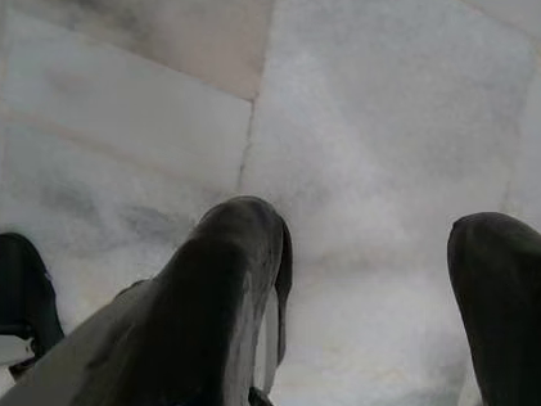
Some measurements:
Compute the depth of pixel (441,177) in camera coordinates. Answer in a sentence. The camera sees pixel (441,177) at a depth of 61.7 centimeters.
For this image, determine the depth of pixel (17,156). Answer in a sentence. The picture puts pixel (17,156) at a depth of 65.2 centimeters.
What's the distance from my viewpoint to pixel (305,258)? Answer in a sentence. The camera's distance to pixel (305,258) comes out to 63.7 centimeters.
